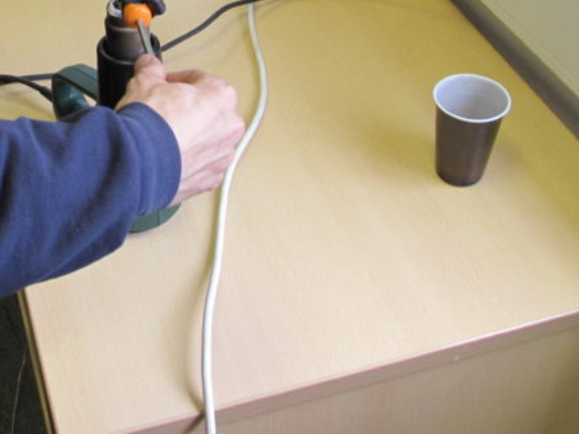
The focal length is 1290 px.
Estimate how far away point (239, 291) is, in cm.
109.6
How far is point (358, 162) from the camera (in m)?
1.18
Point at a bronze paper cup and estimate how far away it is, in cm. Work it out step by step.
Pixel: (467, 126)
Edge pixels: (455, 184), (476, 76)
Span in pixels = sqrt((476 - 455)^2 + (184 - 76)^2) = 110 px
Real span: about 9.8 cm
Depth = focal length * real span / span in pixels = 1290 * 9.8 / 110 = 114.9 cm
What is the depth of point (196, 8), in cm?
136.8
